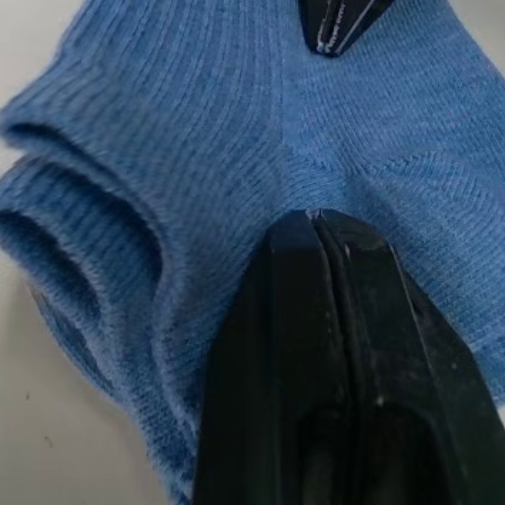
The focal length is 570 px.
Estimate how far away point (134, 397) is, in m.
0.076
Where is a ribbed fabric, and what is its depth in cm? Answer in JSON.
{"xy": [183, 120], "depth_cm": 8.8}
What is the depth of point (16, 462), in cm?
8.4
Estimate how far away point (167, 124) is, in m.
0.084
